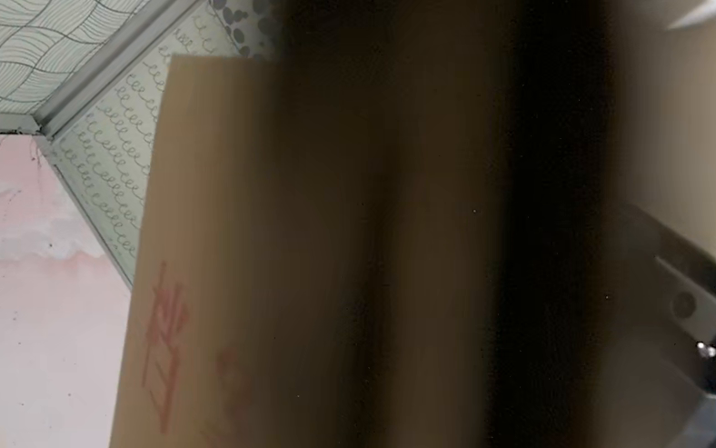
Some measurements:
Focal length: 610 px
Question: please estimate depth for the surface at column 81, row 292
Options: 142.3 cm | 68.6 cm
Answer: 68.6 cm

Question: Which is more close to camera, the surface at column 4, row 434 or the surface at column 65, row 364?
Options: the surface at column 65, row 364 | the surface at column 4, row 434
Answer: the surface at column 4, row 434

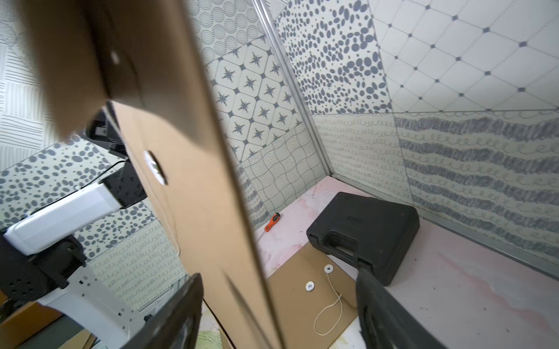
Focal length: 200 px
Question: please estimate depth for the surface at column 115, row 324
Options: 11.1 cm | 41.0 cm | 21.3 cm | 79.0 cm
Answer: 41.0 cm

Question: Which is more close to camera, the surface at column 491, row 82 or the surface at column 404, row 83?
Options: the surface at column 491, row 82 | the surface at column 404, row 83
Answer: the surface at column 491, row 82

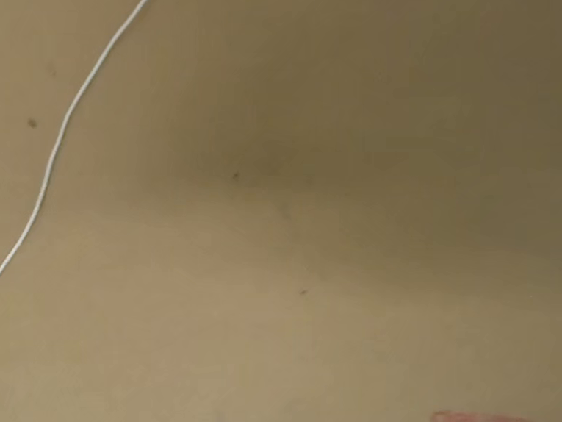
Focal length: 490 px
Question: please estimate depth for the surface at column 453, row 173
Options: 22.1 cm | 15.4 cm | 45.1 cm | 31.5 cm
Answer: 15.4 cm

